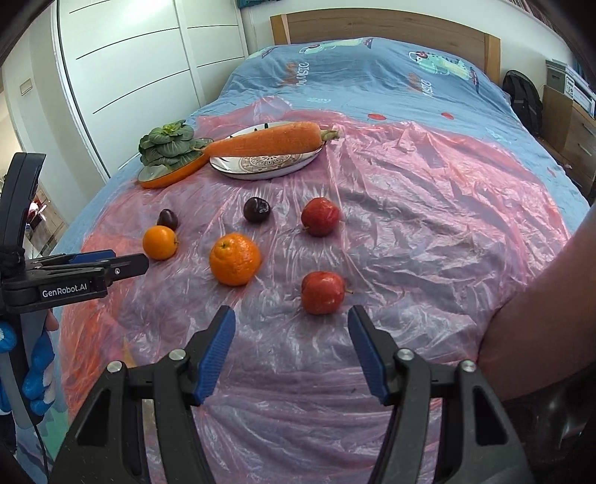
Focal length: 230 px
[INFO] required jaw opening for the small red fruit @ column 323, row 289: 30 millimetres.
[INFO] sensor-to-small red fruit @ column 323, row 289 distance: 155 millimetres.
